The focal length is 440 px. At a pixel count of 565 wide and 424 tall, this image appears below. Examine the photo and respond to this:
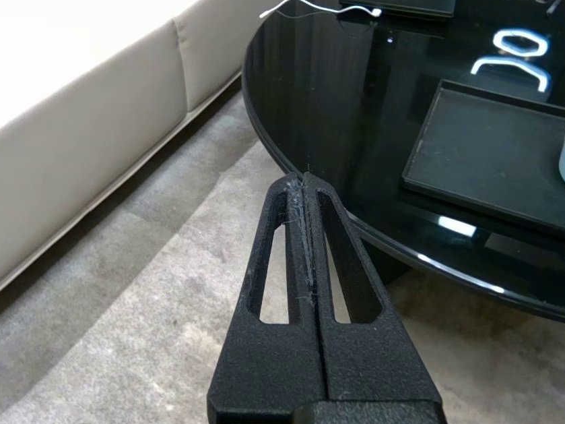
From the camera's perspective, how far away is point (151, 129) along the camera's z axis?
3.436 feet

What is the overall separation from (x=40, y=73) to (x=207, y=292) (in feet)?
1.760

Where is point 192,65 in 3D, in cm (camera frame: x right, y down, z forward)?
(-22.7, -36.8, 109.3)

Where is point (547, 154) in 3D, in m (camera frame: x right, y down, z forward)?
(0.342, -0.075, 0.582)

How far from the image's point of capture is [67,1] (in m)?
0.977

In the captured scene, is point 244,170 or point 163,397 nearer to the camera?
point 163,397

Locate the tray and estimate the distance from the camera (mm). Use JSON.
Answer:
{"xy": [477, 145], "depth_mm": 590}

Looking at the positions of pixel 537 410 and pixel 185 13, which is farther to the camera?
pixel 185 13

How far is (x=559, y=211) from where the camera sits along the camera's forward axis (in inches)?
19.99

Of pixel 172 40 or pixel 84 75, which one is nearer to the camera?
pixel 84 75

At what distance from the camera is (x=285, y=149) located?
1.903 ft

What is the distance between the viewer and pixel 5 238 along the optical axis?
2.526 feet

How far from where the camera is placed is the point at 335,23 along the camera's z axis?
2.798 ft

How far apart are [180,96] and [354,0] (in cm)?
47.8

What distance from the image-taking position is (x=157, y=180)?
120.1 cm

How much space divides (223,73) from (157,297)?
668 millimetres

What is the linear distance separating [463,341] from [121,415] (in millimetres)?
658

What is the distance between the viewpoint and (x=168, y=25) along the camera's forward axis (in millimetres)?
957
